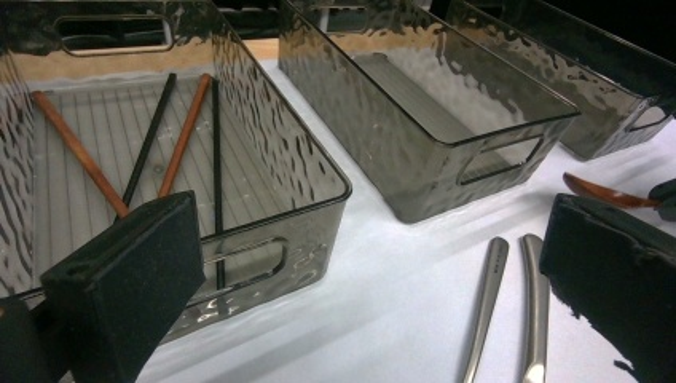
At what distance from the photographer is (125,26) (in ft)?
0.97

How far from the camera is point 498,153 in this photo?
338 millimetres

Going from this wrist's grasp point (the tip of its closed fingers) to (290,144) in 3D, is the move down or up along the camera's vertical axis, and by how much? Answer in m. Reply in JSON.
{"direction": "up", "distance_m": 0.037}

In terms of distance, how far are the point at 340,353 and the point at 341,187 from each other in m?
0.09

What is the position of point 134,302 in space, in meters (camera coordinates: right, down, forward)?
(-0.035, 0.019, 0.059)

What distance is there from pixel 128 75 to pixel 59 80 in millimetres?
52

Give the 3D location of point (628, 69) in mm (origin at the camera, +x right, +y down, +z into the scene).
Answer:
(358, -151, 423)

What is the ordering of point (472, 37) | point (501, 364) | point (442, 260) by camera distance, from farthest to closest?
1. point (472, 37)
2. point (442, 260)
3. point (501, 364)

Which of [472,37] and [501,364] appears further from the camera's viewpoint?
[472,37]

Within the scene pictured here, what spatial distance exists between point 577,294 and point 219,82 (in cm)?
33.7

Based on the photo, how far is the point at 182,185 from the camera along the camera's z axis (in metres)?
0.25

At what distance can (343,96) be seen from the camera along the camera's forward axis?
0.939 feet

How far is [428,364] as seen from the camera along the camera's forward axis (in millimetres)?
190

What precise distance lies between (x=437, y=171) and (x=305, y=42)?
187 millimetres

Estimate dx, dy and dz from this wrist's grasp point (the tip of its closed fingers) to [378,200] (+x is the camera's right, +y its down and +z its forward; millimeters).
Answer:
(22, -1, 159)

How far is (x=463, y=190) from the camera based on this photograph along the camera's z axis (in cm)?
26.1

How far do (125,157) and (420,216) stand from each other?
225 mm

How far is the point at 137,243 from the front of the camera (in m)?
0.06

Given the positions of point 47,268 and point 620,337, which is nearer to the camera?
point 620,337

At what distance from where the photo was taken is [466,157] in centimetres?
22.5

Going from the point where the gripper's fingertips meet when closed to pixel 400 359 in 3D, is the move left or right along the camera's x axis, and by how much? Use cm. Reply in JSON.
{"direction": "right", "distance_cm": 2.5}

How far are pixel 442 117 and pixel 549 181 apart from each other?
12.2 centimetres

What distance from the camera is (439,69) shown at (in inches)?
15.03

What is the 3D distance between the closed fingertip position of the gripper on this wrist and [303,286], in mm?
110

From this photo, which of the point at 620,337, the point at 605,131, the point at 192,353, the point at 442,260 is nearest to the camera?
the point at 620,337

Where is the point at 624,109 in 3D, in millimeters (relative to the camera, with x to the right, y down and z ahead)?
(266, -77, 320)

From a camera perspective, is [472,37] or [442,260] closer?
[442,260]
